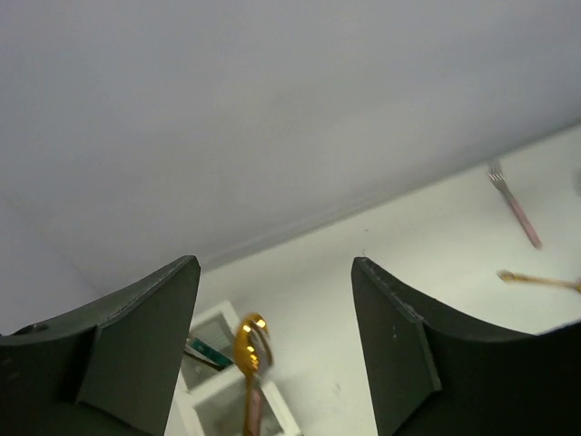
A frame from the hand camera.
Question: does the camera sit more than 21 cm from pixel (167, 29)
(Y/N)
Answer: Y

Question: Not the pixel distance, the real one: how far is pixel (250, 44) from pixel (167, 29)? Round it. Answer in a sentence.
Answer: It's about 10 cm.

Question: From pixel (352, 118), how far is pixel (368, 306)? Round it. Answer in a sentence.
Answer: It's about 52 cm.

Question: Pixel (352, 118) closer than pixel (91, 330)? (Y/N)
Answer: N

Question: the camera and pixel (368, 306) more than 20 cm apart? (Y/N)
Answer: N

